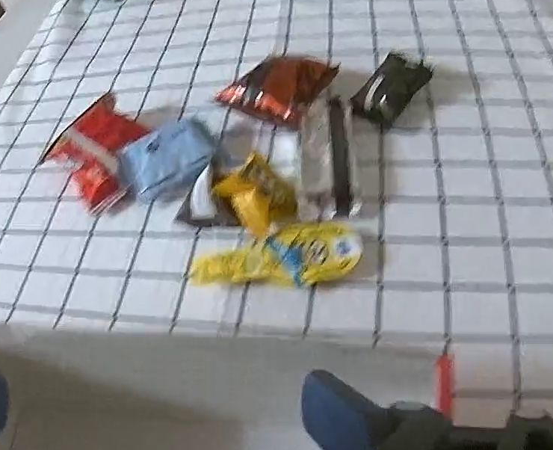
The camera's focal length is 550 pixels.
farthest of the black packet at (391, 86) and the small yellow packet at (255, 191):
The black packet.
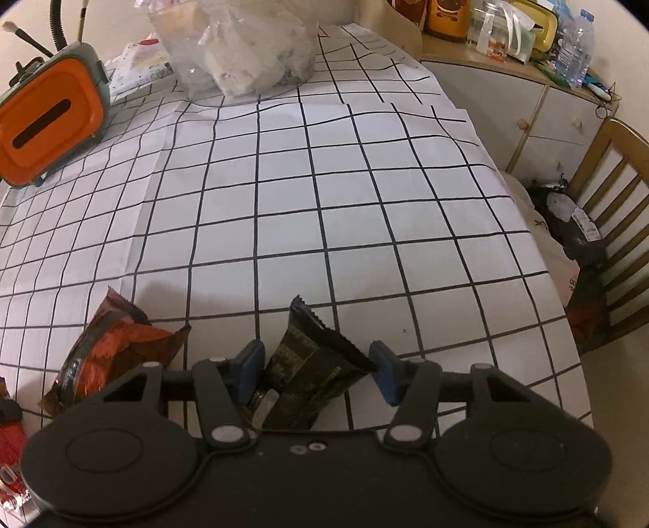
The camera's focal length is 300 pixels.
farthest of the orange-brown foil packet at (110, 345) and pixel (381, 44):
Pixel (381, 44).
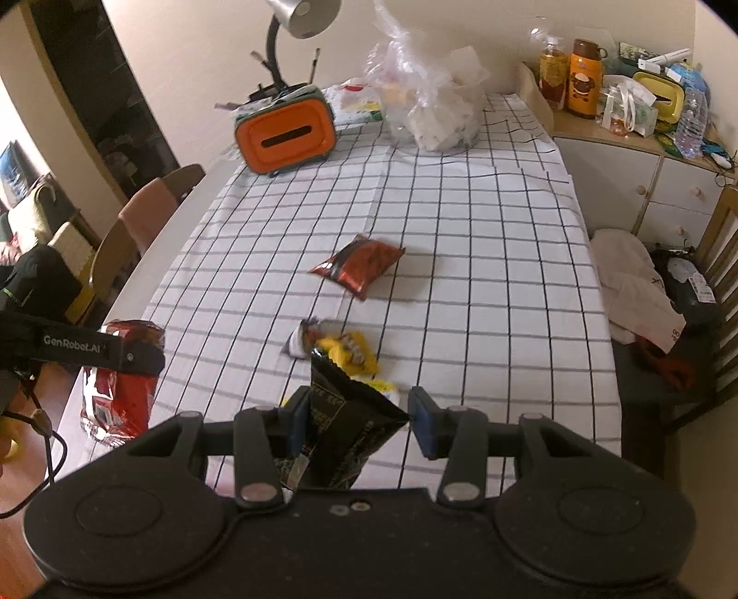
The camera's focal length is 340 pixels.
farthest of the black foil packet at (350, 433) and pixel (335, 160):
Pixel (335, 160).
